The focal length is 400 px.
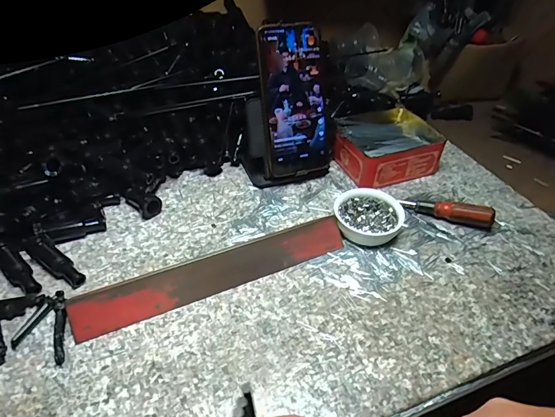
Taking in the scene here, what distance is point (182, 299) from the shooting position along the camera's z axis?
358 millimetres

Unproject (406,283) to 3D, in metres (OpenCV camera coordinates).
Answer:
(0.125, 0.073, 0.385)

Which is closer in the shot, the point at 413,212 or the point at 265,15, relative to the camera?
the point at 413,212

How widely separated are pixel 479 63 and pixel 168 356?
2.626 feet

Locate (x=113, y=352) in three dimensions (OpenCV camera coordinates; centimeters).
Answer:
(-13.3, 11.7, 32.2)

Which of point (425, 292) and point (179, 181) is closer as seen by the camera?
point (425, 292)

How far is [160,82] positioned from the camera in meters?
0.51

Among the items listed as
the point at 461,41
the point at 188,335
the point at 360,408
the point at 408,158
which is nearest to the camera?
the point at 360,408

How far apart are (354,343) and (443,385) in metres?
0.07

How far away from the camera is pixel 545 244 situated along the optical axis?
43.2cm

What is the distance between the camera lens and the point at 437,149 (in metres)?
0.50

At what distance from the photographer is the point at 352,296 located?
372 mm

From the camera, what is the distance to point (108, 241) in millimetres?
418

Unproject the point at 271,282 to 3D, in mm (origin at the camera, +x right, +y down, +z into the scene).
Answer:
(-5, 71, 381)

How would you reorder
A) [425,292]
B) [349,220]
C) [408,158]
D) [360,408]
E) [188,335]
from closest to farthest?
1. [360,408]
2. [188,335]
3. [425,292]
4. [349,220]
5. [408,158]

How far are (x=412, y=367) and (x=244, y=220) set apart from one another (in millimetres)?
225

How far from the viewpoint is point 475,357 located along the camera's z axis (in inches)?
12.91

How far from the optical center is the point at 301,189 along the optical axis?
1.622 ft

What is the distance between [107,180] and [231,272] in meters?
0.20

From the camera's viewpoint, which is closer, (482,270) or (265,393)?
(265,393)

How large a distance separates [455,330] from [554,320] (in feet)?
0.31

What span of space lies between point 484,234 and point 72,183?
0.45 m

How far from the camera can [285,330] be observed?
0.34 meters
